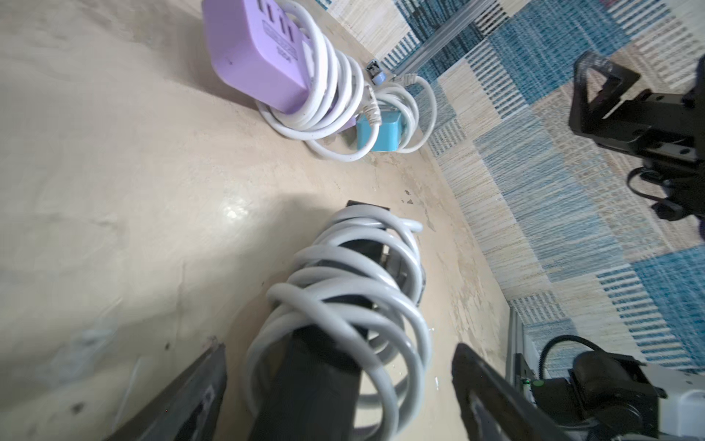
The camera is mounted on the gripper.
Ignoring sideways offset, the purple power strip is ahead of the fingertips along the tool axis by 8.9 cm.
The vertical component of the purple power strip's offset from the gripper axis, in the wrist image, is 10.7 cm up.
